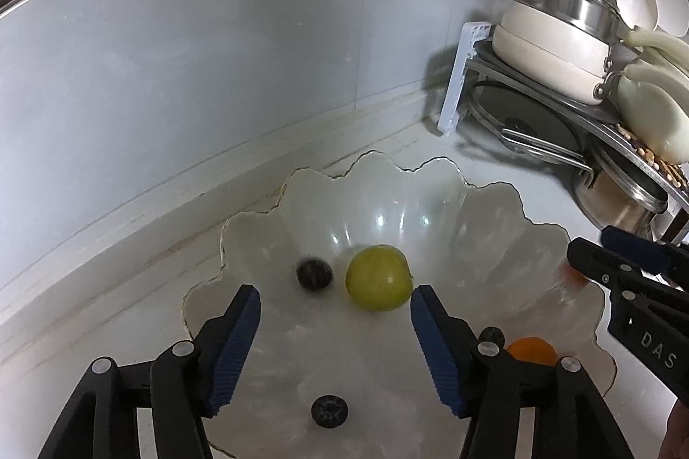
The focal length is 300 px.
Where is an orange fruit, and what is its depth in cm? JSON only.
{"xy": [527, 350], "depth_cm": 15.6}
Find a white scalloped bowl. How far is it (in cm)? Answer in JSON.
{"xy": [494, 268], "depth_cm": 23.0}
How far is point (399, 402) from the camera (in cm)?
16.9
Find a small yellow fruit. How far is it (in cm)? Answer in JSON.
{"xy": [378, 281], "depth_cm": 19.2}
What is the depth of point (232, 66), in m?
0.205
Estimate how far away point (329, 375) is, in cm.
18.1
